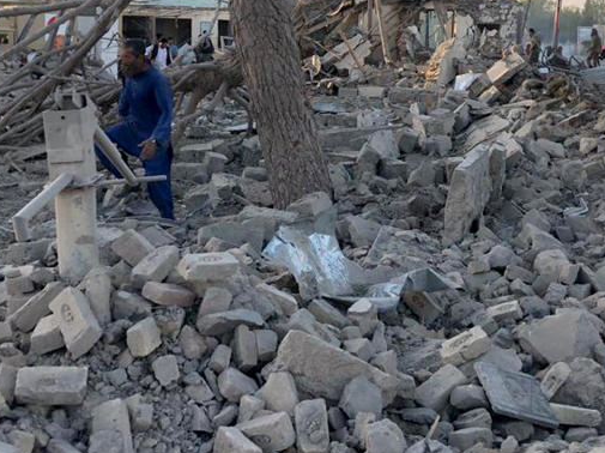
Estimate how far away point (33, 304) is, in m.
3.186
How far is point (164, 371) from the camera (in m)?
3.033
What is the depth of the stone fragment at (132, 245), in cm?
360.2
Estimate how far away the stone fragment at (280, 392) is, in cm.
297.9
